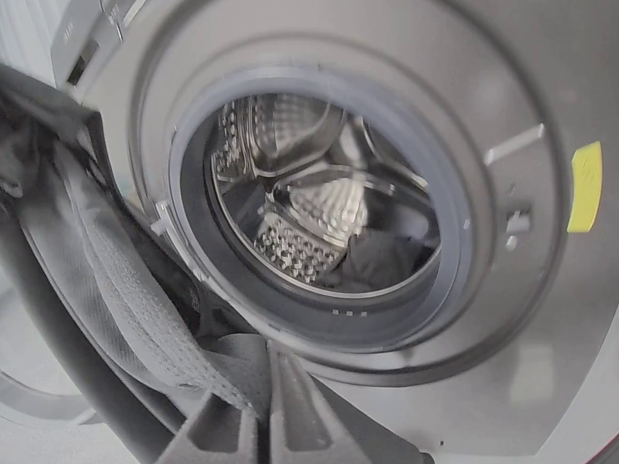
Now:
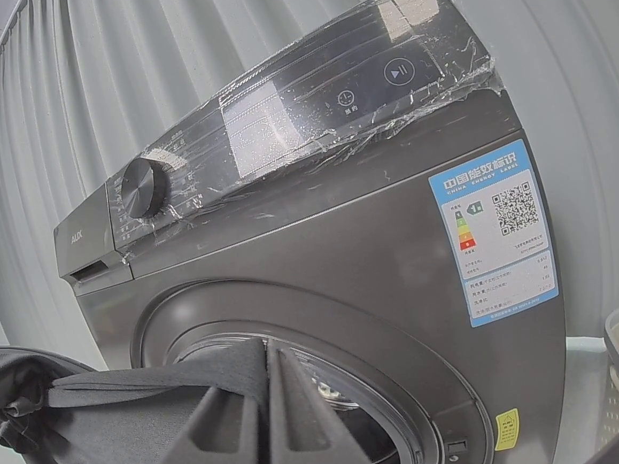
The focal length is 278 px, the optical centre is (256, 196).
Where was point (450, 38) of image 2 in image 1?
out of view
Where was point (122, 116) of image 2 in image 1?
out of view
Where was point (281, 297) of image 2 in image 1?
out of view
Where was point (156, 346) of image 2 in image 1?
[153, 126]
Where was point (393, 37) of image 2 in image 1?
out of view
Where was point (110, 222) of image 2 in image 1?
out of view
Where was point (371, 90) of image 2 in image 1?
out of view
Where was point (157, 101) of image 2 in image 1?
out of view
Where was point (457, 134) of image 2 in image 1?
out of view
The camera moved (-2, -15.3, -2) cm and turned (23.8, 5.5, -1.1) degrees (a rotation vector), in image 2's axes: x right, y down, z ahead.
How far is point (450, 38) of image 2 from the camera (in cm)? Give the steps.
Match in image 1: out of view, so can't triangulate
Depth ~ 13.4 cm
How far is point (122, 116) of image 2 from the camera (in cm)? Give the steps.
Match in image 1: out of view, so can't triangulate
Depth ~ 103.3 cm
